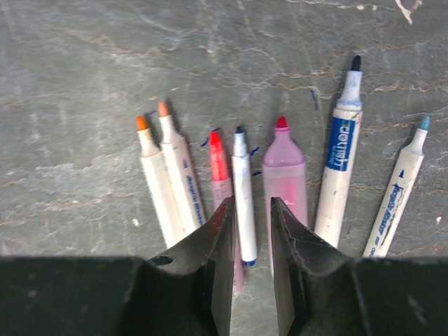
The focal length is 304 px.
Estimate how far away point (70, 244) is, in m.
0.18
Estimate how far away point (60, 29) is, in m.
0.14
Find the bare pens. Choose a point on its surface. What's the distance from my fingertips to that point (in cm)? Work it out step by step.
Where the fingertips would meet: at (253, 203), depth ≈ 15.0 cm
Bare pens: at (283, 175), depth ≈ 16.0 cm
Ahead = object depth - fingertip depth = 16.0 - 15.0 = 1.0 cm
Right of the fingertips ≈ 1.6 cm
Down from the fingertips ≈ -1.3 cm
Distance = sqrt(ahead^2 + right^2 + down^2) = sqrt(1.0^2 + 1.6^2 + (-1.3)^2) = 2.3 cm
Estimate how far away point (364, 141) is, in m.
0.17
